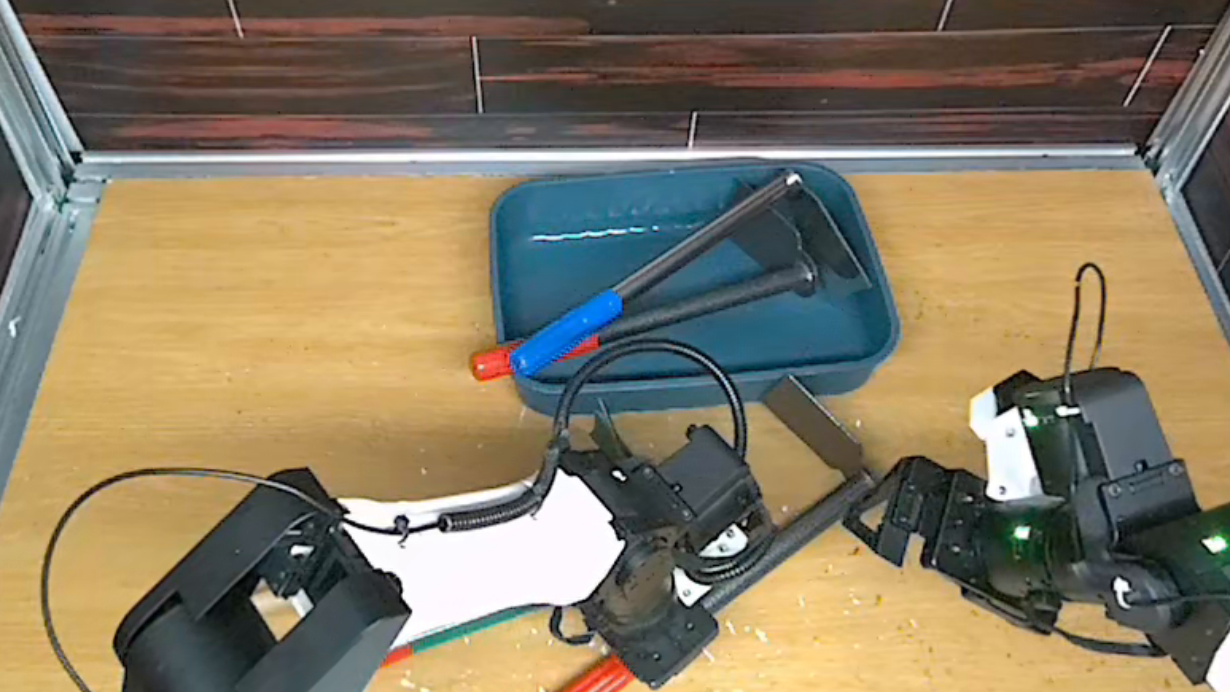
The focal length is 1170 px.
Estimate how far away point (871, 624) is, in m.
0.918
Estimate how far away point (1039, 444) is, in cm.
63.2
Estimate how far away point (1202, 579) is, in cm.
53.6
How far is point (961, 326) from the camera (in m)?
1.102
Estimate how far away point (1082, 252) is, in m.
1.161
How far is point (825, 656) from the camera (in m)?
0.900
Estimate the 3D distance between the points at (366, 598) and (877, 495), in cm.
39.2
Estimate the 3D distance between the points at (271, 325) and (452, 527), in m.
0.592
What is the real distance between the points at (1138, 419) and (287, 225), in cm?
83.1
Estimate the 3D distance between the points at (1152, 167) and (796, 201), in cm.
44.5
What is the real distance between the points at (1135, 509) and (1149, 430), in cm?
4.2
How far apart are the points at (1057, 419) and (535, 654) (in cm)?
45.1
